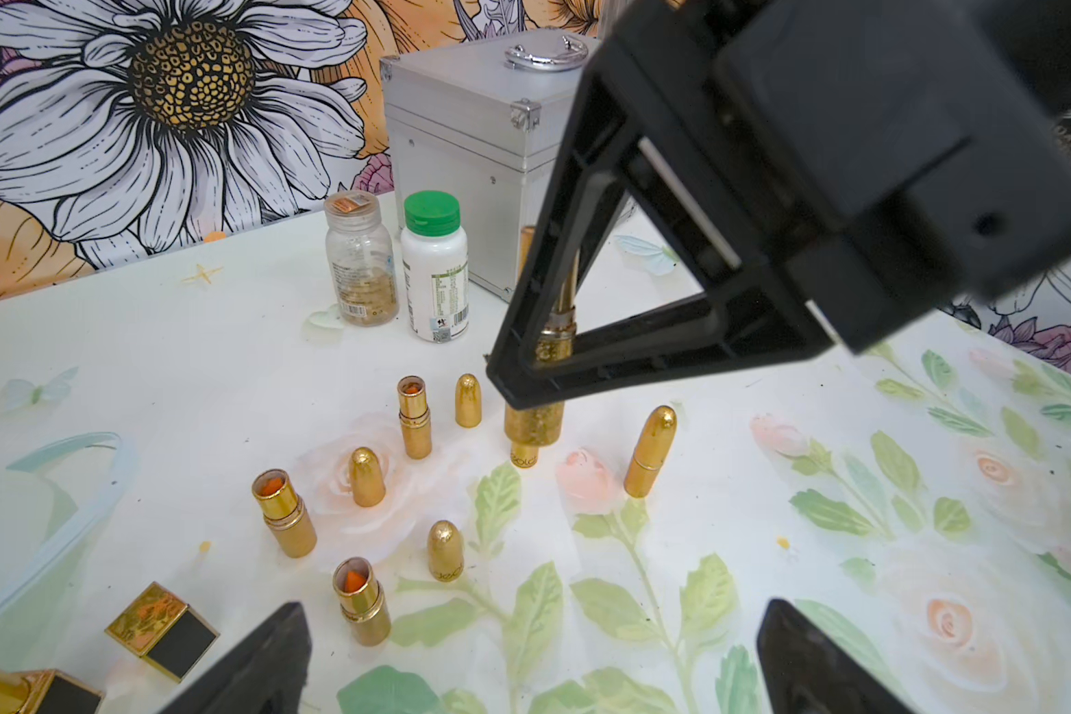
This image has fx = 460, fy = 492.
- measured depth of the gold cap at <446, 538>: 246 mm
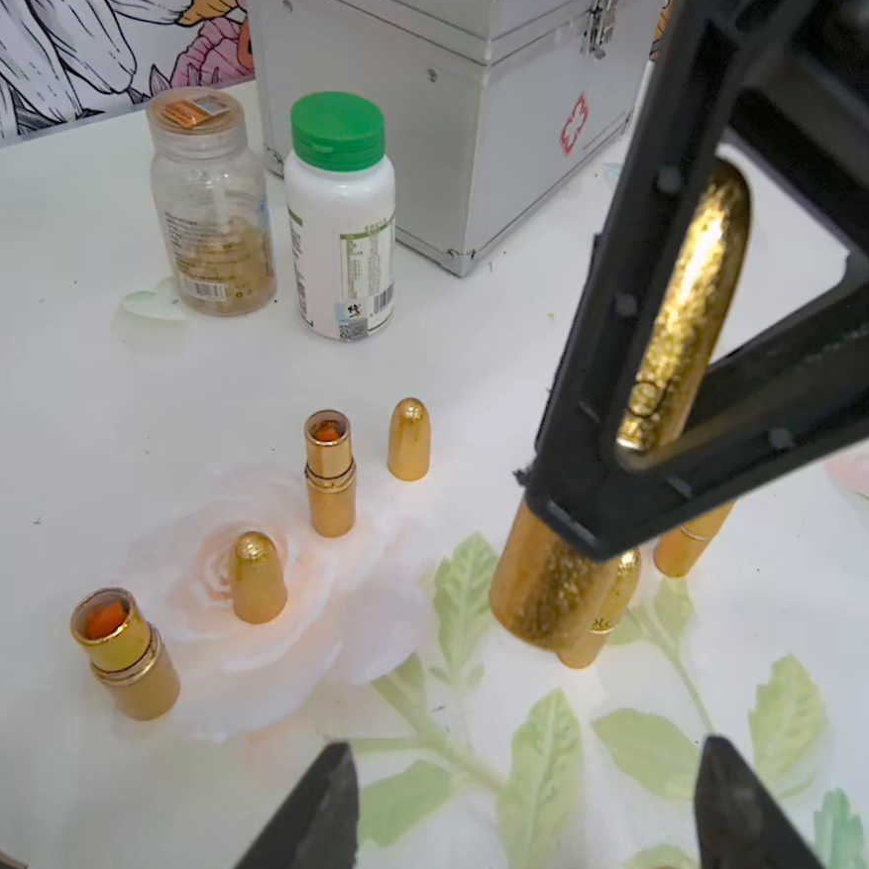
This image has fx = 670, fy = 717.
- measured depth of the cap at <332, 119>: 291 mm
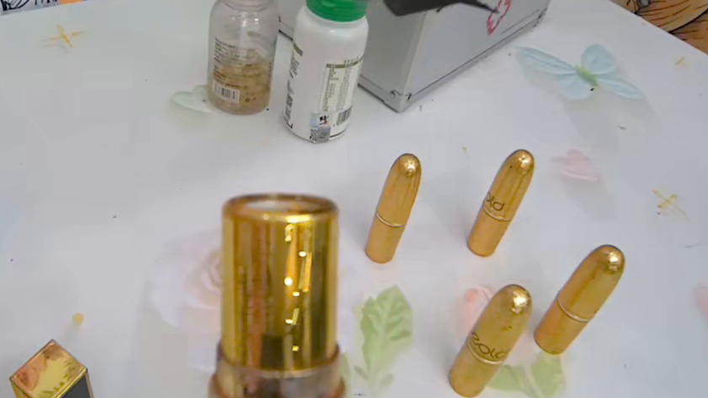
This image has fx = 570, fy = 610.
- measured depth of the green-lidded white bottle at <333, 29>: 373 mm
